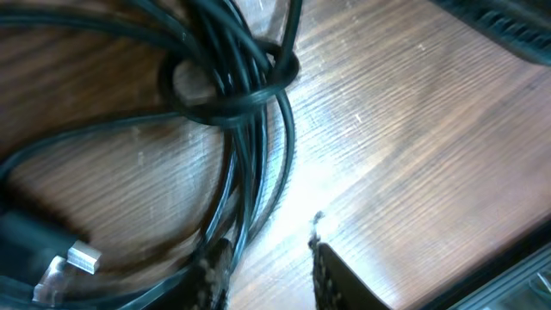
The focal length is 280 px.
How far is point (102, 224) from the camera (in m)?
0.12
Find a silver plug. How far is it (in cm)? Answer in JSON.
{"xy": [76, 257], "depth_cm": 11.4}
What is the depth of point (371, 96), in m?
0.13
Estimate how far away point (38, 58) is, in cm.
8.5
